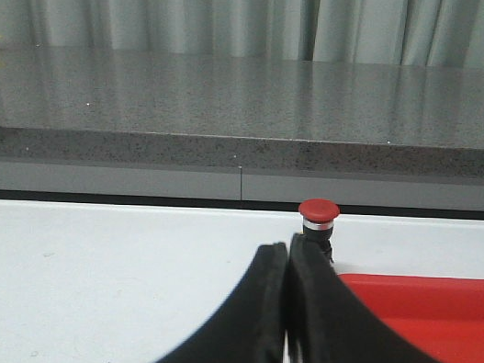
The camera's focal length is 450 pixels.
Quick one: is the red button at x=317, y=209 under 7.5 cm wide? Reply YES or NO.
YES.
